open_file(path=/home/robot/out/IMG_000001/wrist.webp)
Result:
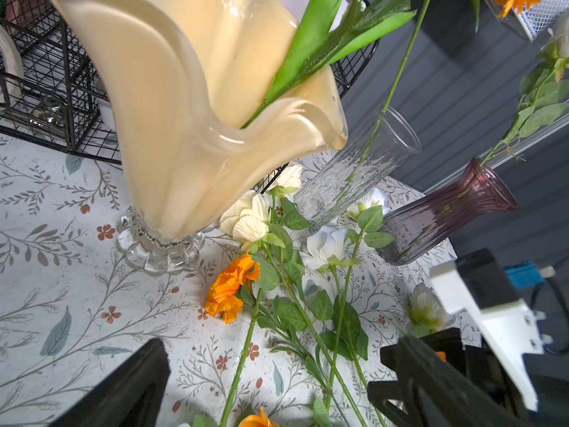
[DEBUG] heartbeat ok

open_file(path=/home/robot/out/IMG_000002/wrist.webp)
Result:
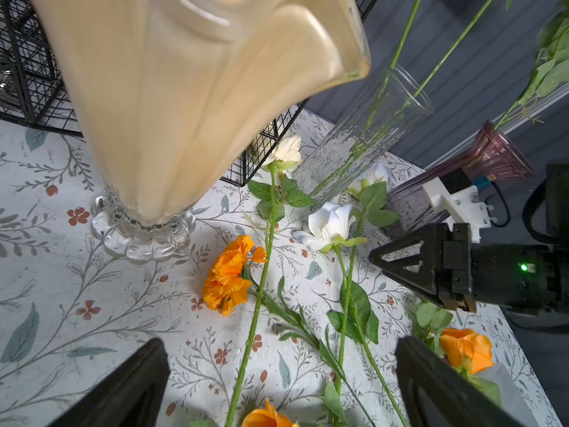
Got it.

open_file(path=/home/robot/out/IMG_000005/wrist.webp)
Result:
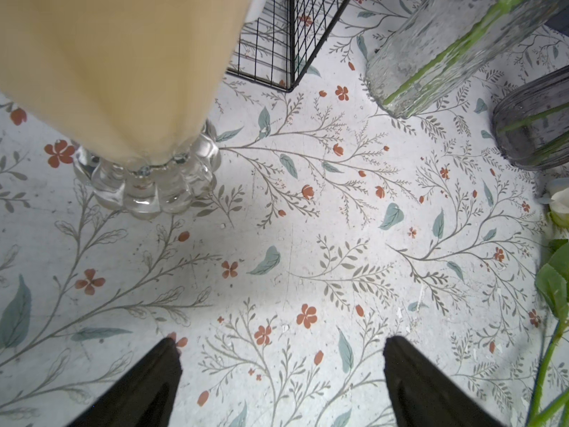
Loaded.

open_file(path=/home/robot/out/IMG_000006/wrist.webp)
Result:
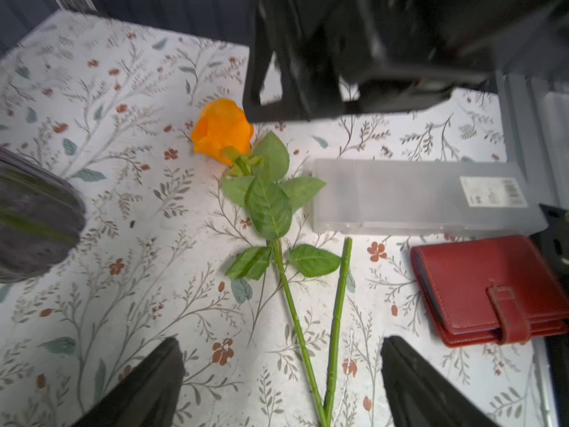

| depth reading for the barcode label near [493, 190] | 23.0 cm |
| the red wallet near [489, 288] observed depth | 19.5 cm |
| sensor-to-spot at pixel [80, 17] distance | 39.0 cm |
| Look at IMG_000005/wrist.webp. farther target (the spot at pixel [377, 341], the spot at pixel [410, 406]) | The spot at pixel [377, 341] |
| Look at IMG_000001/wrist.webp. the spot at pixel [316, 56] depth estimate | 15.0 cm |
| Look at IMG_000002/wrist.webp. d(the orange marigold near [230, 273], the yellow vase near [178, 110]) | 15.9 cm |
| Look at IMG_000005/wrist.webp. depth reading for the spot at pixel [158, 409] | 8.0 cm |
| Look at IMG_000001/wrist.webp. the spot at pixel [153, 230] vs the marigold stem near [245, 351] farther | The marigold stem near [245, 351] |
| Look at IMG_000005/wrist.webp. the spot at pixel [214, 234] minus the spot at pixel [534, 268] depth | -11.5 cm |
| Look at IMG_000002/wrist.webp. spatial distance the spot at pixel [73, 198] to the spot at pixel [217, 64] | 22.2 cm |
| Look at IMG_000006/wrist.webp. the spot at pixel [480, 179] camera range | 23.5 cm |
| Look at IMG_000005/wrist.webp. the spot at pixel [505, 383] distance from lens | 23.5 cm |
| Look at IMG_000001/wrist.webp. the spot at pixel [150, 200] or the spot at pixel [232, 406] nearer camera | The spot at pixel [150, 200] |
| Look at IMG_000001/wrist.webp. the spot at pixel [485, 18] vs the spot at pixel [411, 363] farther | The spot at pixel [485, 18] |
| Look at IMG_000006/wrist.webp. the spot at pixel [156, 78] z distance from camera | 32.9 cm |
